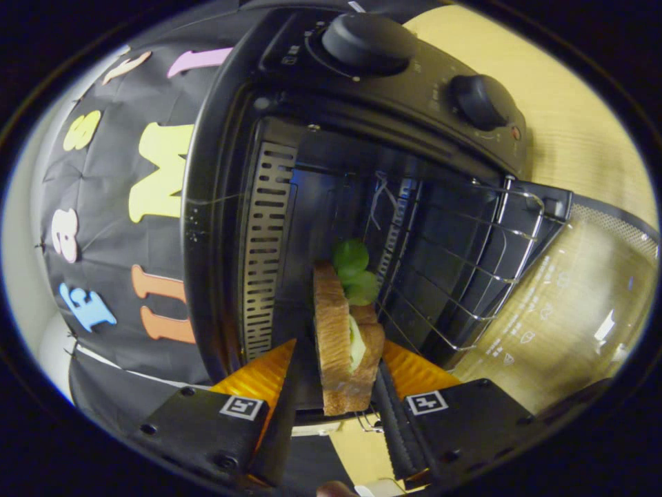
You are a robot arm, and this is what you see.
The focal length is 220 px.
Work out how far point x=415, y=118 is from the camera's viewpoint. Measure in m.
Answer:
0.079
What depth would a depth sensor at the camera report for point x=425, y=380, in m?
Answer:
0.075
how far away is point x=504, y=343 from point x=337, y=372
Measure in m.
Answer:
0.129
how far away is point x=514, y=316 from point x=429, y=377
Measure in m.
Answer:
0.096
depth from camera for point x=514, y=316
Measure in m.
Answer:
0.111
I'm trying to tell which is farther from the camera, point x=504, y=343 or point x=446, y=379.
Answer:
point x=504, y=343
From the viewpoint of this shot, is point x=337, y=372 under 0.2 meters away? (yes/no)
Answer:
yes
